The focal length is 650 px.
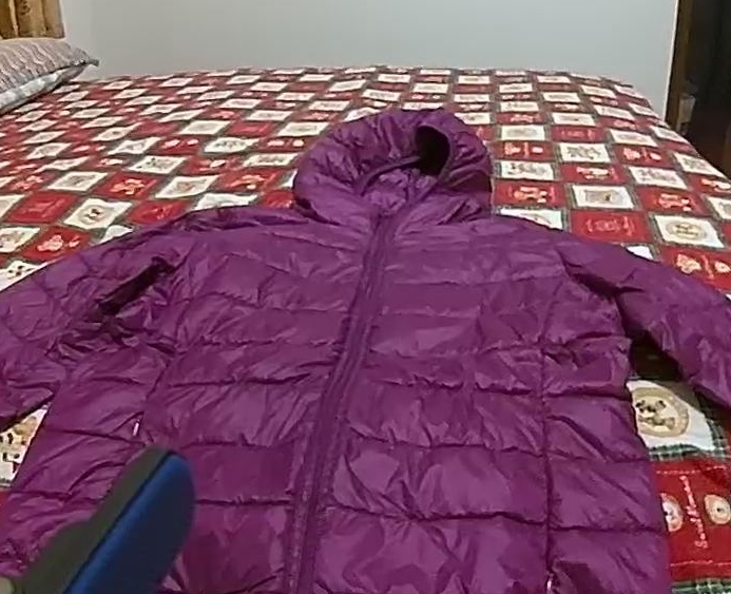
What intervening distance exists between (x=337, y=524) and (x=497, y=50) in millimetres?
2361

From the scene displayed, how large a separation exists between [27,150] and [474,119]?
2.839 feet

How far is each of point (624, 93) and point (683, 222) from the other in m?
0.782

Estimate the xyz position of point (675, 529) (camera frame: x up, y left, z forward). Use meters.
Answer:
(-0.148, -0.188, 0.350)

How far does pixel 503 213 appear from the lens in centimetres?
76.2

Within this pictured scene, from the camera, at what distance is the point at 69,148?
43.66 inches

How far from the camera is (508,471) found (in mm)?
381

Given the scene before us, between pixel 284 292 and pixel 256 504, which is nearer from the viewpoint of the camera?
pixel 256 504

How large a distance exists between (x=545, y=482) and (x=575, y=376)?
100 millimetres

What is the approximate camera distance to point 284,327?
1.742 feet

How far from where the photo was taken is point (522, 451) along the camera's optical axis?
1.299ft

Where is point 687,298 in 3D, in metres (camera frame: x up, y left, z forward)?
(-0.003, -0.276, 0.509)

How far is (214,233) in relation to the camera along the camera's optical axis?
685mm

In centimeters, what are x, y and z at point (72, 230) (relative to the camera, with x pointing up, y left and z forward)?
(8.2, 38.7, 78.4)

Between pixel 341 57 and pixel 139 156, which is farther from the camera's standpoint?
pixel 341 57

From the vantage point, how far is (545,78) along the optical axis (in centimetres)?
146.8

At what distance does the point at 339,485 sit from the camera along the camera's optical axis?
1.222 feet

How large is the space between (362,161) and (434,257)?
0.794ft

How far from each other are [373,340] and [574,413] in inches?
6.86

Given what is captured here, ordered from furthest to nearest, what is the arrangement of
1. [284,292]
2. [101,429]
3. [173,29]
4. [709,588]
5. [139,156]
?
[173,29], [139,156], [284,292], [101,429], [709,588]

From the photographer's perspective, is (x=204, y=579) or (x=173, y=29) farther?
(x=173, y=29)

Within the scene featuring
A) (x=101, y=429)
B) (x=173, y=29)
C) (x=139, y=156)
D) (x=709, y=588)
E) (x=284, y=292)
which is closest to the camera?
(x=709, y=588)

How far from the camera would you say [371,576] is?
322 mm
